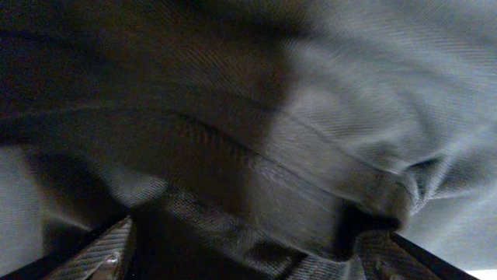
Tell me the up/down offset of the garment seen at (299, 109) relative to the end effector's line of sight in the wrist image. In centimeters, please. Format: JSON Count up as positive.
Answer: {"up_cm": 4.6}
Estimate how far the garment sits to the left or right of the gripper tips. In centimeters, please. Format: JSON Count right as positive.
Answer: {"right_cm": 1.7}
